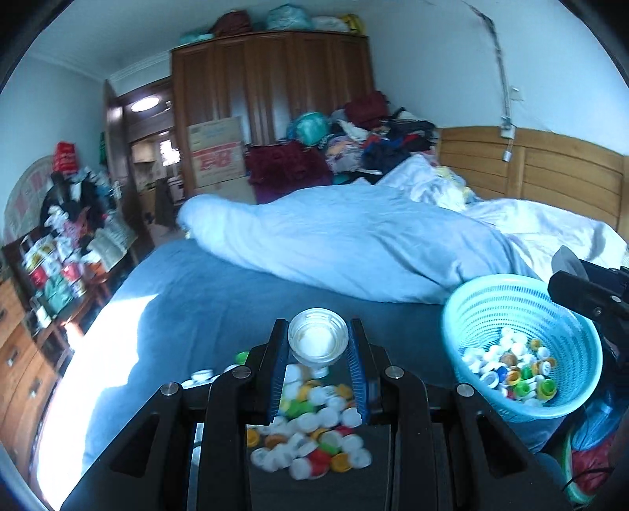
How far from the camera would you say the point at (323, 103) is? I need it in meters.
Estimated at 1.87 m.
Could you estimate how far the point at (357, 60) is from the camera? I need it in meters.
About 1.75 m from the camera.
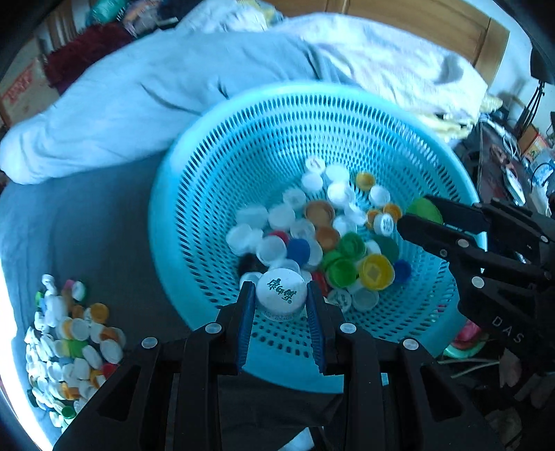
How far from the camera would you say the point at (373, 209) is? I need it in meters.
Estimated at 0.28 m.
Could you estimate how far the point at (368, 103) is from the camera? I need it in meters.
About 0.25 m from the camera.
